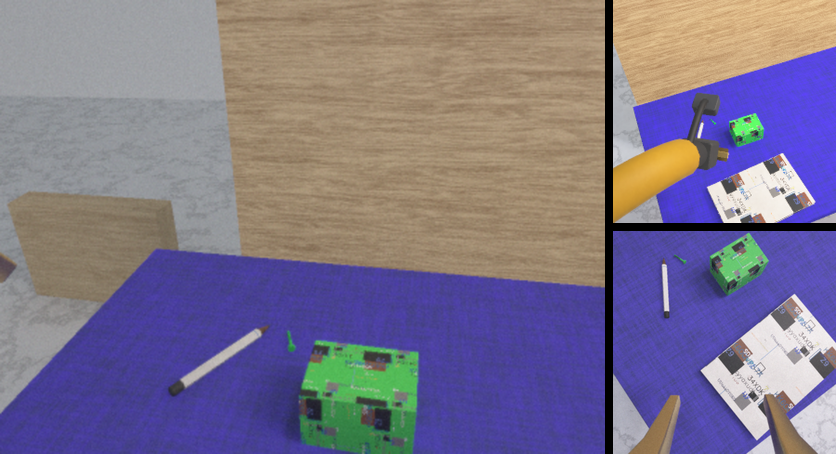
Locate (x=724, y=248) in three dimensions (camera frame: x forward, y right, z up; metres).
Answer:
(0.317, 0.000, 0.170)

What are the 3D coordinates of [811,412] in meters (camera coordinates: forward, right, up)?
(1.216, 0.600, -0.483)

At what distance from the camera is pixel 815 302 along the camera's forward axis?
0.38 meters

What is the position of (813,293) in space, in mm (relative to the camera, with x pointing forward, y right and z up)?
(381, 194, 107)

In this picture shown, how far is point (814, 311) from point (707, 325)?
233 mm

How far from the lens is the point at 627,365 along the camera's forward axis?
1.111ft

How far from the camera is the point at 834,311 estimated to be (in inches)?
14.96

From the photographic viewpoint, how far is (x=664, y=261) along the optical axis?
0.35 meters

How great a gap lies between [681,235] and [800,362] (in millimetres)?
361

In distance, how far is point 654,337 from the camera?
1.139 ft

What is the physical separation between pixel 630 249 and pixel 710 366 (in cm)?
29.1

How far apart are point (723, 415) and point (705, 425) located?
0.04 meters

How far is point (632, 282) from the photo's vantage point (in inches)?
13.95

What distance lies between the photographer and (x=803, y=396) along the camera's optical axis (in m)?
0.34

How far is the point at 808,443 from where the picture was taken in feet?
3.92

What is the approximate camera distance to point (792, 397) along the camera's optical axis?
1.126ft
